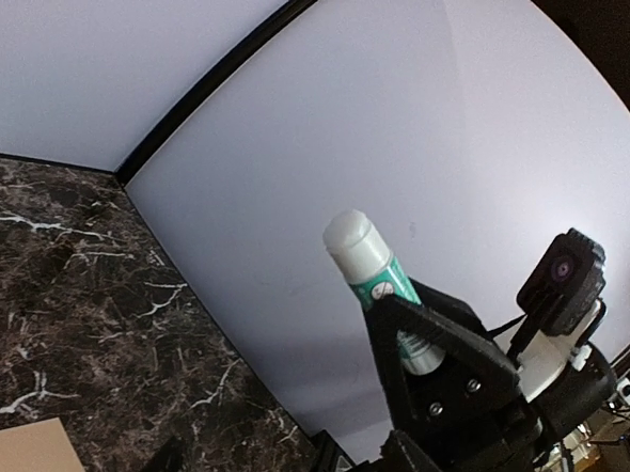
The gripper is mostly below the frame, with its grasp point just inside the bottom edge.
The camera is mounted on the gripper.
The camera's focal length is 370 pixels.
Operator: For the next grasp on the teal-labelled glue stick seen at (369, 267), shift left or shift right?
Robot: right
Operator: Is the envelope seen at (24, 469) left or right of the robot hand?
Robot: left
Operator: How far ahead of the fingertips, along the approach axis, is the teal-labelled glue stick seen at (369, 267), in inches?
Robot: around 2.5 in
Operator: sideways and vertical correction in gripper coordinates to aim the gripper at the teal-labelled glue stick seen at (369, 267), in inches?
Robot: 1.3 in right / 1.0 in up
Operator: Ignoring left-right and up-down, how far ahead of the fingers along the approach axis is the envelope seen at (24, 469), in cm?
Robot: around 7.2 cm
